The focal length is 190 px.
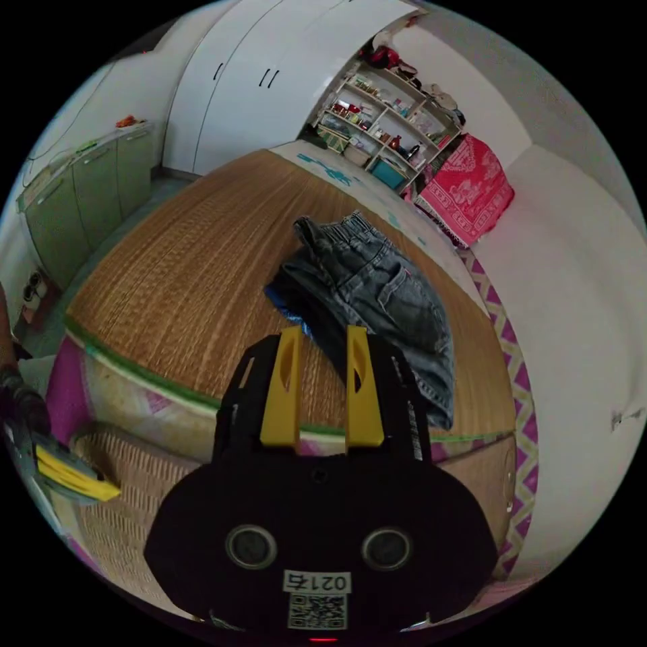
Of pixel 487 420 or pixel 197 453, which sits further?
pixel 487 420

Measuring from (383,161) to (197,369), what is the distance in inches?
106.58

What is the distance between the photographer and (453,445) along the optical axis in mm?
448

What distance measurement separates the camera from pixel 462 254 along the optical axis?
81.11 inches

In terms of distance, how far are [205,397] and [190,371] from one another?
4.4cm

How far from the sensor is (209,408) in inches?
8.80

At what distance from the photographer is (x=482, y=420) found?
2.013 ft

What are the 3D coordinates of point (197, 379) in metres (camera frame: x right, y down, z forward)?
(-0.181, 0.072, 0.231)

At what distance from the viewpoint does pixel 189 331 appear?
0.254 m

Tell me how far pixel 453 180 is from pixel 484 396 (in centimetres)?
225.1

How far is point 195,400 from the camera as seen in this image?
0.714 feet

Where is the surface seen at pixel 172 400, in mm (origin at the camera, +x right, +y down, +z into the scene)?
(-212, 99, 204)

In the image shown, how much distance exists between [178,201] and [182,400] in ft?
1.520

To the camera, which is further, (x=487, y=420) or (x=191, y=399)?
(x=487, y=420)

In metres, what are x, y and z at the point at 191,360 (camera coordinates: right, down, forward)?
(-0.195, 0.047, 0.238)

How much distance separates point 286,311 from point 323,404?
0.573 ft

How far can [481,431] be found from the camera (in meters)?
0.575

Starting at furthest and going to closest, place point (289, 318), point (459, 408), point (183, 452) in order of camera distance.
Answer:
1. point (459, 408)
2. point (289, 318)
3. point (183, 452)

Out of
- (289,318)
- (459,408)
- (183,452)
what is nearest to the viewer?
(183,452)

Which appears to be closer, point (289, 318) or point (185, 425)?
point (185, 425)

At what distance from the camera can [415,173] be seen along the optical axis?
1.712 metres

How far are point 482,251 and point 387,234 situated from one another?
2012mm

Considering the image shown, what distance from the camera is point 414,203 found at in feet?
5.995
